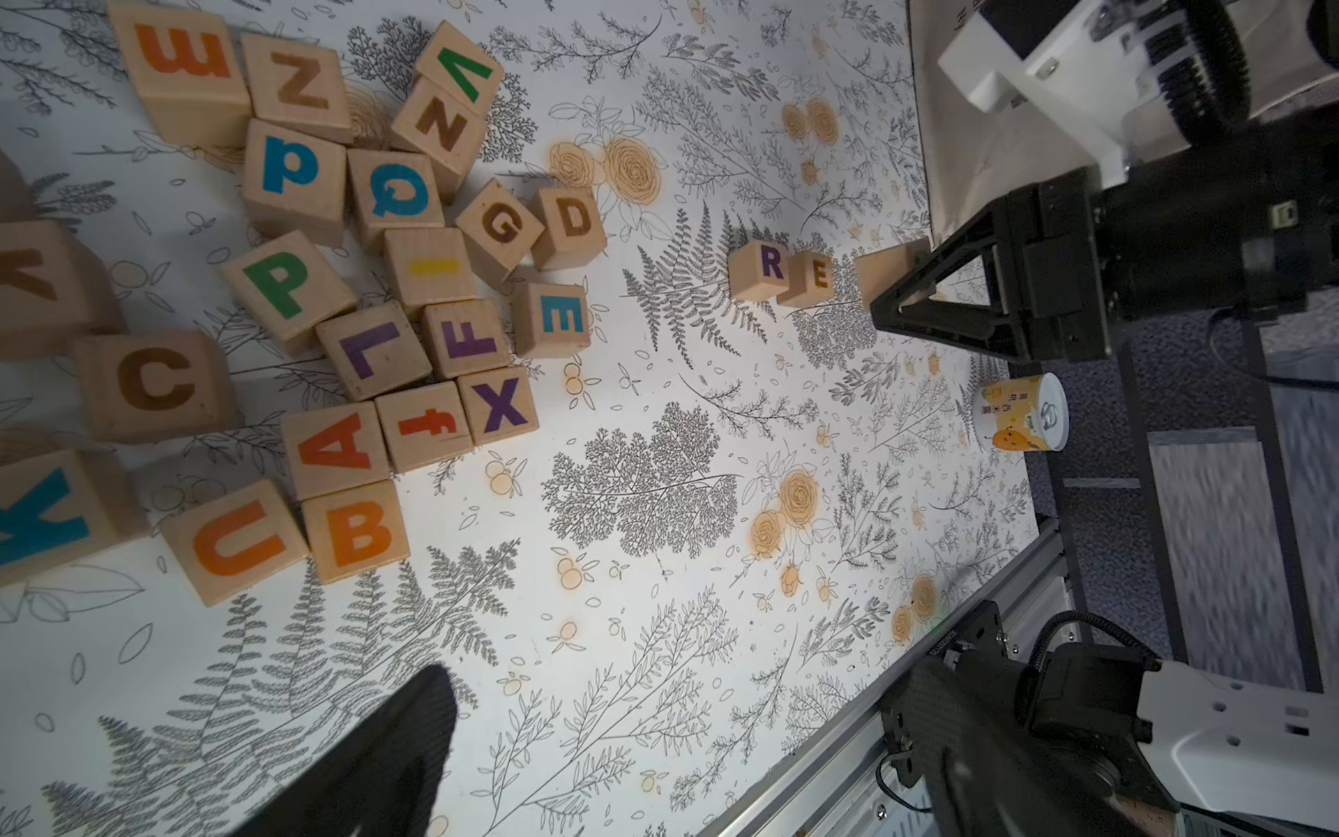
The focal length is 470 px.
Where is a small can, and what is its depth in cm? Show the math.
Position in the image: (1023, 420)
Opposite edges: (1015, 379), (1025, 451)
Span in the image = sqrt((1025 - 1015)^2 + (451 - 379)^2) = 73 px
Actual span: about 7.0 cm
Distance from the camera = focal length * actual span / span in the image = 470 * 7.0 / 73 = 45.1 cm
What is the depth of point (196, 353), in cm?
15.5
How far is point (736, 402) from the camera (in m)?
0.33
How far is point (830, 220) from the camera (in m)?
0.40
